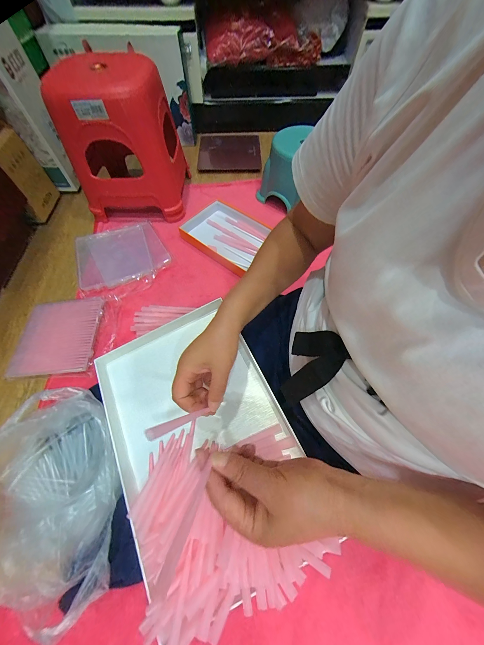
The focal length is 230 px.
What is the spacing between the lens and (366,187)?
0.660ft

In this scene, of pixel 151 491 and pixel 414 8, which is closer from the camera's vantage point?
pixel 414 8

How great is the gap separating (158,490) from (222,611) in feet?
0.486

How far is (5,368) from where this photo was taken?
1.889 ft

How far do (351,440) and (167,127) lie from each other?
0.998m

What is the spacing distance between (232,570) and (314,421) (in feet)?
0.623

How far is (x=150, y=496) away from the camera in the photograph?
0.330 m

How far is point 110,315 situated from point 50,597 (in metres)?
0.501

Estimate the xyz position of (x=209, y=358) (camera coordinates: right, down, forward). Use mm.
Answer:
(-41, 45, 295)

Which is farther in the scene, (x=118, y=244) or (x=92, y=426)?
(x=118, y=244)

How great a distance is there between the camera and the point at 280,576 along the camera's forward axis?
25.9 centimetres

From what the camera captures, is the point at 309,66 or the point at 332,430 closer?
the point at 332,430

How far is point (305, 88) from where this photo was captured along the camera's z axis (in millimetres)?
1010

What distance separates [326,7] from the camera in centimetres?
87.7

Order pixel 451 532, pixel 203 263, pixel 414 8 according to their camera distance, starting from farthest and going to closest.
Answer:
pixel 203 263 > pixel 451 532 > pixel 414 8

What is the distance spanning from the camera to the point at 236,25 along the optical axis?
0.854 m

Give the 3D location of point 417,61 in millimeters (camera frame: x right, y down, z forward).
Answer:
(117, -174, 155)

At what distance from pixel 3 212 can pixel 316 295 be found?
929mm

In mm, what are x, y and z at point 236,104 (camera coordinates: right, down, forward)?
(-23, -972, 1037)

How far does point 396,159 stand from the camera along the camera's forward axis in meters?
0.177

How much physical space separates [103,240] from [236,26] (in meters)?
0.940

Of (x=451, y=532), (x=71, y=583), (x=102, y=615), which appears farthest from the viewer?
(x=102, y=615)

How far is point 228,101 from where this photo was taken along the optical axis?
3.323ft
